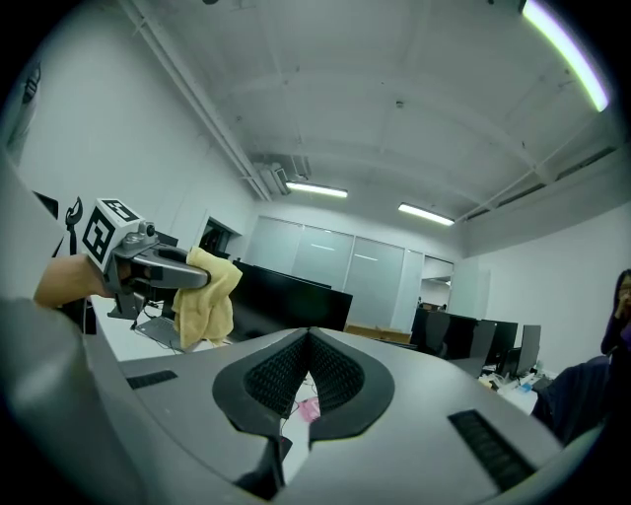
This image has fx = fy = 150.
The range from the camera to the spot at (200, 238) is 2.27 meters.
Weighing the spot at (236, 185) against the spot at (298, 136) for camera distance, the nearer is the spot at (298, 136).
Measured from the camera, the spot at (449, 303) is 2.62 meters away.
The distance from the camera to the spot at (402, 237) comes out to 3.12 meters.
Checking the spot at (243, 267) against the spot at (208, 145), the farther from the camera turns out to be the spot at (208, 145).
